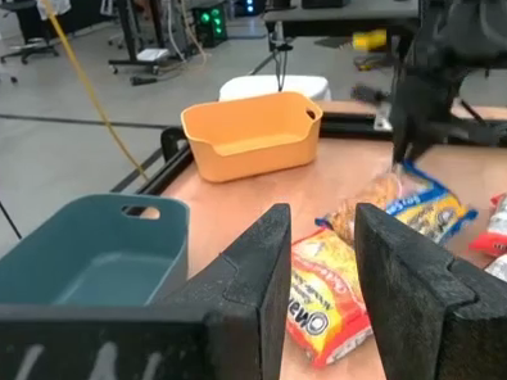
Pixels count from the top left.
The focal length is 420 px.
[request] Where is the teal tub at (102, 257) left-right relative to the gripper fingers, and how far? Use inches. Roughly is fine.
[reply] left 8
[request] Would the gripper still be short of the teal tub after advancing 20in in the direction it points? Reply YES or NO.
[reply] NO.
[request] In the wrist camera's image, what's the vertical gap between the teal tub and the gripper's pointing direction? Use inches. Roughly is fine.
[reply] down 8
